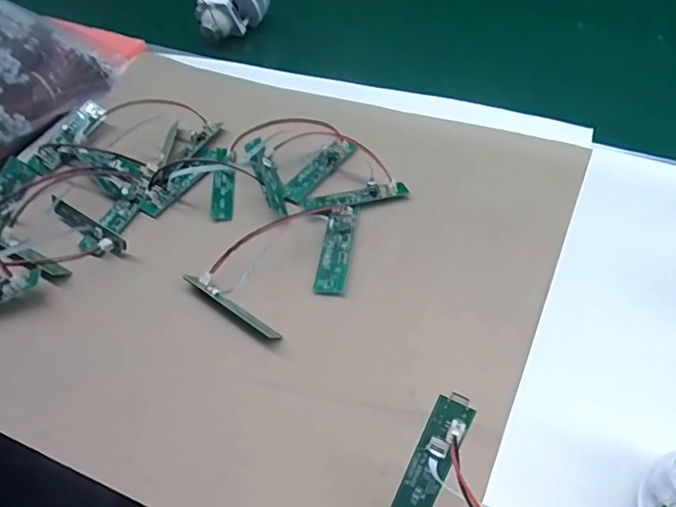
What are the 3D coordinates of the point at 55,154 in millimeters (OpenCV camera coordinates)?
(-255, -89, 466)

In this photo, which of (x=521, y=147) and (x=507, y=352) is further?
(x=521, y=147)

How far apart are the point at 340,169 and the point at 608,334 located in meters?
0.238

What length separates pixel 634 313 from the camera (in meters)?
0.335

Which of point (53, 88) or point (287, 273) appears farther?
point (53, 88)

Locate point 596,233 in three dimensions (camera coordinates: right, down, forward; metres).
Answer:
(0.185, -0.014, 0.370)

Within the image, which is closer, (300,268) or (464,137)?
(300,268)

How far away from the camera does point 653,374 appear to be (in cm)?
31.4

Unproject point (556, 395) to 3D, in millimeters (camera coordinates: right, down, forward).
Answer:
(129, 84, 305)

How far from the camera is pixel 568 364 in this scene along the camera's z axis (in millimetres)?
315

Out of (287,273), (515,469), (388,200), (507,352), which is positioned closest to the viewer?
(515,469)

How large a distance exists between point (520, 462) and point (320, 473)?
0.365 ft

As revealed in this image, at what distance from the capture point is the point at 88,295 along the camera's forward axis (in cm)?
37.9

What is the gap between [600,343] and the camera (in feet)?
1.065

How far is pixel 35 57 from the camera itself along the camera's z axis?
499 mm

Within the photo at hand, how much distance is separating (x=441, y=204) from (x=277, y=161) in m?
0.141

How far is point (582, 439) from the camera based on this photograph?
29.1cm

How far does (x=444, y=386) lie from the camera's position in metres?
0.311

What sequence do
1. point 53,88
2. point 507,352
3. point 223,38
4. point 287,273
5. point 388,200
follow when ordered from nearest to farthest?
point 507,352 < point 287,273 < point 388,200 < point 53,88 < point 223,38

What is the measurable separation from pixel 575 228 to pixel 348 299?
0.569 ft

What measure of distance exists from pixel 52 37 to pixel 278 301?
391 millimetres

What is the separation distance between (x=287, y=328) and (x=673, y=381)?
0.239 m

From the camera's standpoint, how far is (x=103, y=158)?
1.511 feet
